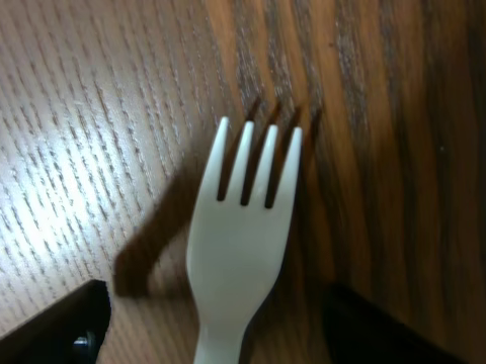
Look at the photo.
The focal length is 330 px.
<question>How much distance separates the camera from the white plastic fork?</question>
<answer>About 4 inches</answer>
